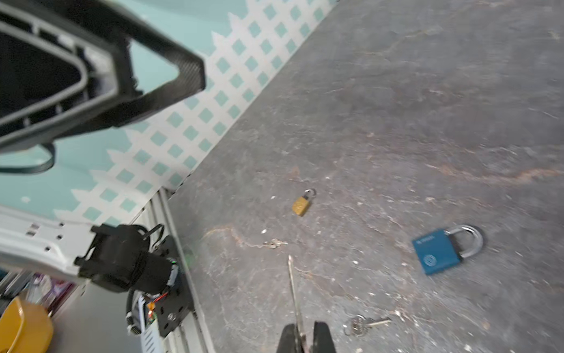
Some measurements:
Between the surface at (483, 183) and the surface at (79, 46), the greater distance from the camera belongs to the surface at (483, 183).
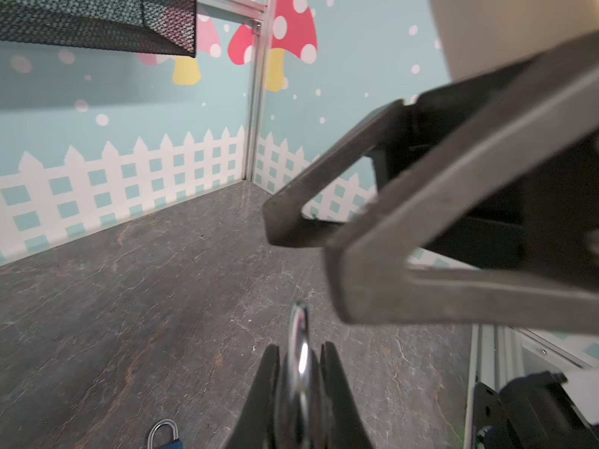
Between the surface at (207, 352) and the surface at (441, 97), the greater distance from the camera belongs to the surface at (207, 352).
